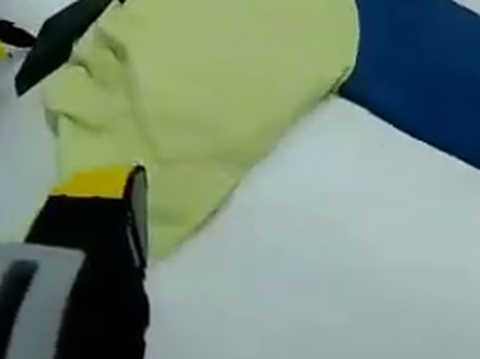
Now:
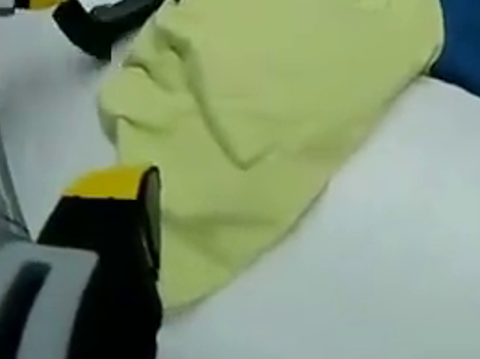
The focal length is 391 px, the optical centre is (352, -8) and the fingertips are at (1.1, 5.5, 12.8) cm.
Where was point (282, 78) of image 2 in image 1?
[206, 86]
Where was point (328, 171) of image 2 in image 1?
[237, 175]
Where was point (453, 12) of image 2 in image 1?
[370, 32]
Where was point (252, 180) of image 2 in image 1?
[171, 178]
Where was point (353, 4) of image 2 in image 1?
[279, 18]
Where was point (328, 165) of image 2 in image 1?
[237, 170]
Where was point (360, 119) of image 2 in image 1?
[270, 129]
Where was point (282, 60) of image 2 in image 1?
[208, 69]
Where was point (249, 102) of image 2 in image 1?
[176, 107]
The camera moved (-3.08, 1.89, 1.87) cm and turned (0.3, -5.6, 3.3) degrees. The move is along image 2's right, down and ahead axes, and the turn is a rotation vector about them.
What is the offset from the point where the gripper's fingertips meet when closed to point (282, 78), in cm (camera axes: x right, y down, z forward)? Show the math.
Same point in image 1: (206, 86)
Lens distortion: too large to triangulate
Estimated depth ≈ 27.2 cm
Right of the camera ≈ -5.0 cm
Down from the camera ≈ 6.2 cm
Offset = (right, down, depth) - fingertips = (-5.0, 6.2, 27.2) - (1.1, 5.5, 12.8) = (-6.1, 0.7, 14.4) cm
Between the fingers? no
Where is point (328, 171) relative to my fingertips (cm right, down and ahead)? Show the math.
Same point in image 1: (237, 175)
Lens distortion: too large to triangulate
Estimated depth ≈ 20.9 cm
Right of the camera ≈ -1.4 cm
Down from the camera ≈ 10.3 cm
Offset = (right, down, depth) - fingertips = (-1.4, 10.3, 20.9) - (1.1, 5.5, 12.8) = (-2.5, 4.8, 8.1) cm
Between the fingers? no
